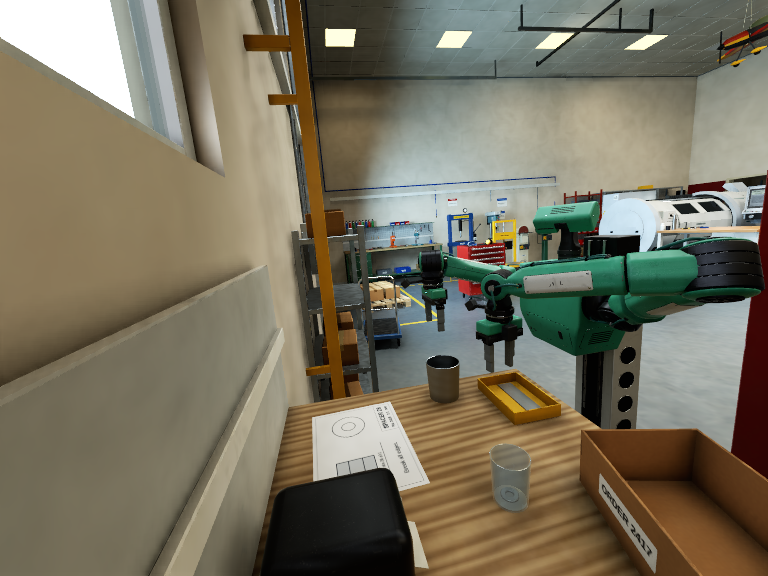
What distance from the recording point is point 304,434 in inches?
29.60

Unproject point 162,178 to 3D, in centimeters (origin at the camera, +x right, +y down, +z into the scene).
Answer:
(-28.3, -14.0, 40.2)

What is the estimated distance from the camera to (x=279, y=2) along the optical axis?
10.474 feet

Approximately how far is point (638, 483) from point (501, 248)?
17.107 ft

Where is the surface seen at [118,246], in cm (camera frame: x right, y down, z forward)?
(-25.5, -4.0, 30.2)

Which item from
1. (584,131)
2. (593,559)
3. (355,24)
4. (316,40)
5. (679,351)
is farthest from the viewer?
(584,131)

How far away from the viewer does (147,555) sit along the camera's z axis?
233mm

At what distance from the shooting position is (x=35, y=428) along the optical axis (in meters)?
0.16

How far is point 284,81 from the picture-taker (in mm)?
2100

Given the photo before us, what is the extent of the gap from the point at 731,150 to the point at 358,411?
1331.7 cm

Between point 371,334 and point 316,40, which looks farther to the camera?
point 316,40

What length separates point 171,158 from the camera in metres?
0.43

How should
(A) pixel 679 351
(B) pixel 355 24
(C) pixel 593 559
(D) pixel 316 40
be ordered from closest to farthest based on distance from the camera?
(C) pixel 593 559
(A) pixel 679 351
(B) pixel 355 24
(D) pixel 316 40

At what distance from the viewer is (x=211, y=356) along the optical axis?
391mm

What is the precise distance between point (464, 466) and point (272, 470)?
1.238ft

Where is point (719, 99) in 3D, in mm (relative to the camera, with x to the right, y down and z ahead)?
(9541, -5360, 8947)

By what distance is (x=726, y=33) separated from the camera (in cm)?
714.0

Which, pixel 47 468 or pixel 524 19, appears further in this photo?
pixel 524 19

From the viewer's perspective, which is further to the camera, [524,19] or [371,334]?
[524,19]

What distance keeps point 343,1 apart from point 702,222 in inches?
311.96

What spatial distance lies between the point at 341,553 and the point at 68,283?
0.36 meters

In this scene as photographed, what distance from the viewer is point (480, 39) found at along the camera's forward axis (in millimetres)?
6553

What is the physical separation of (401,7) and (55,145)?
7.01 meters
